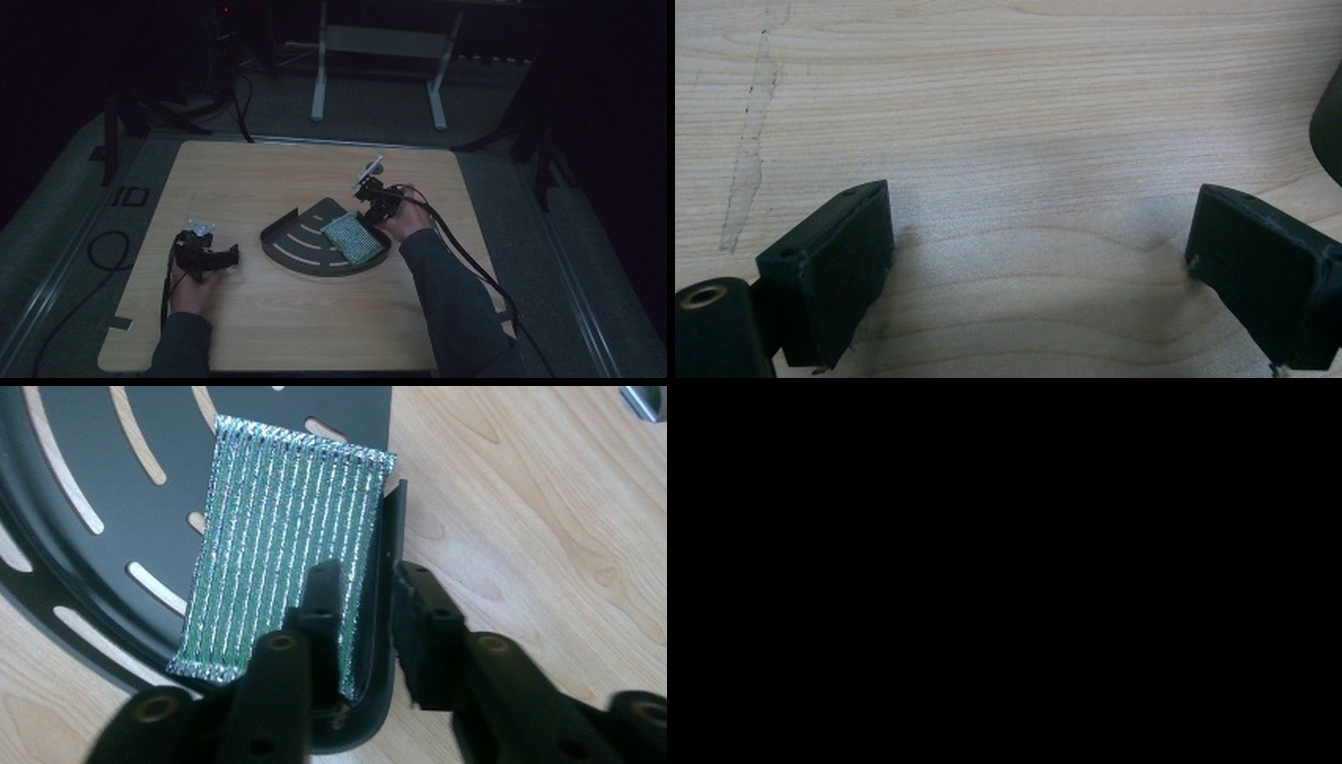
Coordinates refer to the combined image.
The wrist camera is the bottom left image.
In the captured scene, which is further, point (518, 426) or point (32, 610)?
point (518, 426)

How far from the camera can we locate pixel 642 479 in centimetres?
20.9

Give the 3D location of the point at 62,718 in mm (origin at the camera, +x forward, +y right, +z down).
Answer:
(174, -139, 74)

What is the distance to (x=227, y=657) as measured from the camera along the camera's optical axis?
17.1cm

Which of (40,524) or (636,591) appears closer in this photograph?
(40,524)

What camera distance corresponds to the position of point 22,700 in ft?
0.564

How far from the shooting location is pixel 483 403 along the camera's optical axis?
19.8cm

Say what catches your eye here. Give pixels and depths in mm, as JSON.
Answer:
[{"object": "dark slotted tray", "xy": [95, 481], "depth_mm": 175}]

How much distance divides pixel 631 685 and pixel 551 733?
0.739ft

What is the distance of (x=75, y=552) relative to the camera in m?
0.174

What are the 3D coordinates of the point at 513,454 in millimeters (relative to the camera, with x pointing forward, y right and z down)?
(200, 106, -71)

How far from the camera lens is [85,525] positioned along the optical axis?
17.4cm

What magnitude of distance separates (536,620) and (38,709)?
0.904 feet

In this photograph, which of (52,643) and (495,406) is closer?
(52,643)

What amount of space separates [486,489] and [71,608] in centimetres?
22.7

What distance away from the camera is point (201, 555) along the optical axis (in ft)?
0.562

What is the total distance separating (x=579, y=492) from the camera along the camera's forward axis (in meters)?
0.205

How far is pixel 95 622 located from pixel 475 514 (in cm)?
21.1
